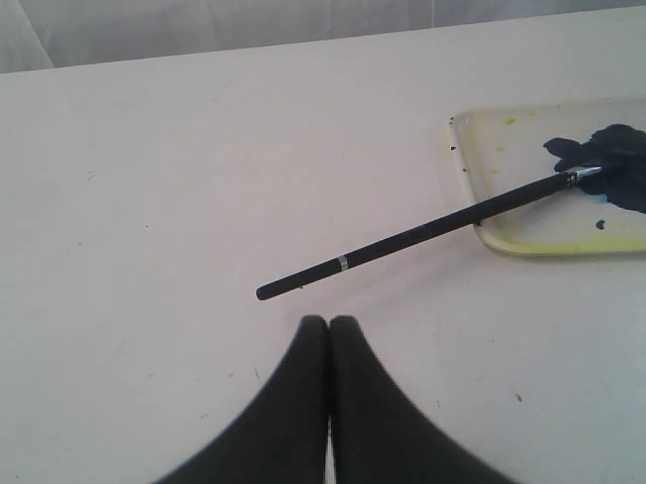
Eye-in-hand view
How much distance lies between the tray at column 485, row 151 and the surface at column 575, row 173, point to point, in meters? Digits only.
0.073

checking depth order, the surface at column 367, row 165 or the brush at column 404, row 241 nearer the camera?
brush at column 404, row 241

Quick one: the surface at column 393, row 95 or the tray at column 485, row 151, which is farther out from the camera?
surface at column 393, row 95

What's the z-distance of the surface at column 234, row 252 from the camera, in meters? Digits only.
0.357

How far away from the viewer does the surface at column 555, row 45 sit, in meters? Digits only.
0.583

